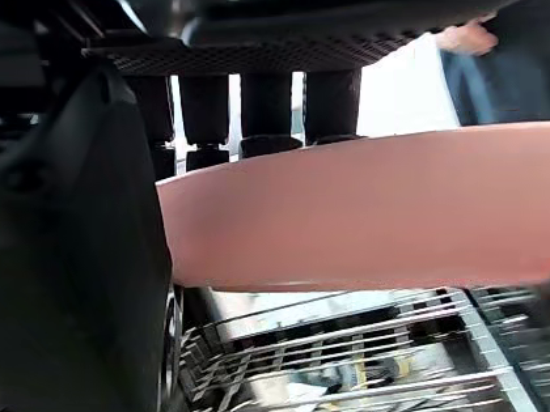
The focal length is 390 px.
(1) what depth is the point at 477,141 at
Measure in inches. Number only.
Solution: 3.1
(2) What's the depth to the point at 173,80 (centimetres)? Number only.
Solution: 11.1
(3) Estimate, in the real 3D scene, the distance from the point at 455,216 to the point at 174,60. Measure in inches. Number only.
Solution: 2.5
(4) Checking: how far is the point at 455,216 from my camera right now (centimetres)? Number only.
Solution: 8.1
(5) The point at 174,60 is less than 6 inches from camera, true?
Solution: Yes
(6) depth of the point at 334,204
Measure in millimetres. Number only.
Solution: 83
